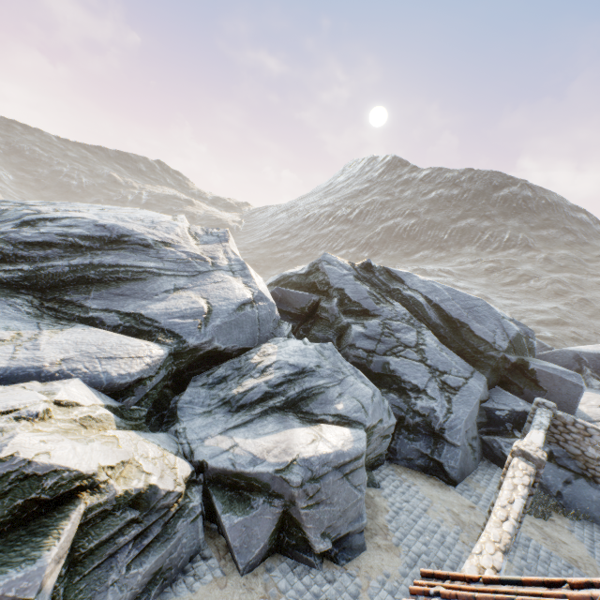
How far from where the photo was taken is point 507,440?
1284cm

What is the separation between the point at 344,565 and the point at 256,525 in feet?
8.13

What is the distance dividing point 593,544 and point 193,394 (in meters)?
13.8

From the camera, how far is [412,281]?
58.2 feet

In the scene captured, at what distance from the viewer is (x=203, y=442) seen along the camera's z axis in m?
7.93

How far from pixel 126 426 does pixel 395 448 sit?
936 cm

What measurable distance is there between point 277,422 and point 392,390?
5916mm

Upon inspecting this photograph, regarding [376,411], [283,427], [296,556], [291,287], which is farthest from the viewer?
[291,287]

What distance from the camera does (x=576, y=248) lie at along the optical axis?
6919cm

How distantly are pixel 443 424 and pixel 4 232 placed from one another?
1779cm

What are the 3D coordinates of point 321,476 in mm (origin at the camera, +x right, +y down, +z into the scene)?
(514, 4308, 7312)

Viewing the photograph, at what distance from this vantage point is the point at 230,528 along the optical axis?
640 centimetres

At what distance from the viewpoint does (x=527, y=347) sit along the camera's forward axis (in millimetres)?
18062

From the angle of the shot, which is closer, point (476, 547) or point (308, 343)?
point (476, 547)

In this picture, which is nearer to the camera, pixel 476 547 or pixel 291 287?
pixel 476 547

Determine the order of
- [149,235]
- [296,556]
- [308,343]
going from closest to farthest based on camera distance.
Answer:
[296,556]
[308,343]
[149,235]

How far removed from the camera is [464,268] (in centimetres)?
6288

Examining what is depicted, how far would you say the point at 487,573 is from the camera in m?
4.39

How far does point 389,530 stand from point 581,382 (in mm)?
12241

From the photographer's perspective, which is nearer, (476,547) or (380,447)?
(476,547)

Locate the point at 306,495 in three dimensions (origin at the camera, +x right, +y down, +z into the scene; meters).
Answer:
(0.14, 4.55, 6.98)

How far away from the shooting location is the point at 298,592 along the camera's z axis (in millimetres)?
6363

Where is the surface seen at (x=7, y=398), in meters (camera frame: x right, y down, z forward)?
(-5.16, 1.75, 5.30)
